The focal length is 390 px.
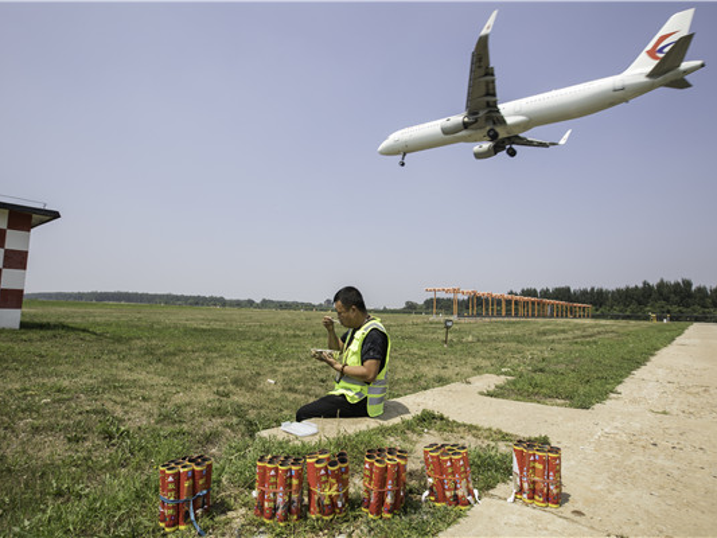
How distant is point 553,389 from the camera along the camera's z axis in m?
7.63

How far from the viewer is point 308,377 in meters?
8.80

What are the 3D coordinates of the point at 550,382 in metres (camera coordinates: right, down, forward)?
(4.05, 2.40, 8.24)

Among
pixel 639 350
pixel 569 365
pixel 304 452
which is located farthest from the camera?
pixel 639 350

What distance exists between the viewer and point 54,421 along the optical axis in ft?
16.3

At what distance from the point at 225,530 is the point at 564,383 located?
765 cm

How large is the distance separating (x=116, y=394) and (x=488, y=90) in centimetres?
1735

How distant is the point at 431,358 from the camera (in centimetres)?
1201

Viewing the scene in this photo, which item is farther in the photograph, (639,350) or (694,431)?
(639,350)

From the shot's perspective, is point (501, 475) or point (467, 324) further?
point (467, 324)

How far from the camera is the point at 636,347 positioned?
1664 centimetres

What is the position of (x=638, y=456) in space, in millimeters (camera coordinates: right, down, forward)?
(2943, 1977, 4116)

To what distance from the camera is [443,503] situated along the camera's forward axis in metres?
2.96

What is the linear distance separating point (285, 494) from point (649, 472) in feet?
11.1

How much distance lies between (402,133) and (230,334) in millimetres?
15450

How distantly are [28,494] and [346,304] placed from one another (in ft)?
10.6

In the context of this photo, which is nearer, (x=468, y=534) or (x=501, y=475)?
(x=468, y=534)

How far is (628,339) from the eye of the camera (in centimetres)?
2145

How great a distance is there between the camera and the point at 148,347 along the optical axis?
11953mm

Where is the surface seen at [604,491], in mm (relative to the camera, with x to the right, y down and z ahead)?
(2063, 1868, 3279)

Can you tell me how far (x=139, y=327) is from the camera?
18.7 m

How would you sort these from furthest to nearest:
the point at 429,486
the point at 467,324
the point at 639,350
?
the point at 467,324 > the point at 639,350 > the point at 429,486

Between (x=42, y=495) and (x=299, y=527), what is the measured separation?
2.30 m
